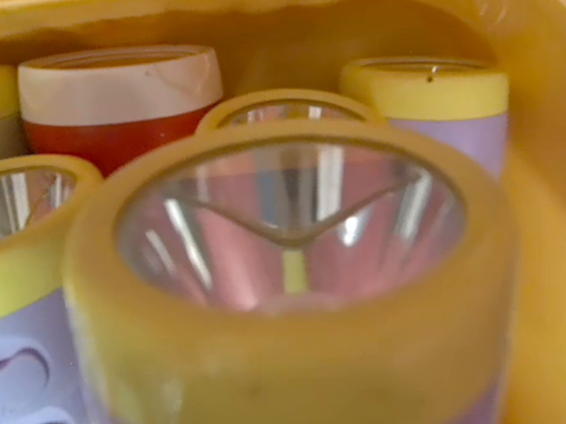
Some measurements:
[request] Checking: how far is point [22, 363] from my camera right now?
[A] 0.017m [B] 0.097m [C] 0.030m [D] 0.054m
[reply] B
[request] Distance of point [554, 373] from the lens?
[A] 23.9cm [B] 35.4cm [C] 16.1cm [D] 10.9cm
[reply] C
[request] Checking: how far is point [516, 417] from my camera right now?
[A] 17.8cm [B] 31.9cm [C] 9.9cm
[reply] A
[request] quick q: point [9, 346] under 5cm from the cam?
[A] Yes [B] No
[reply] B
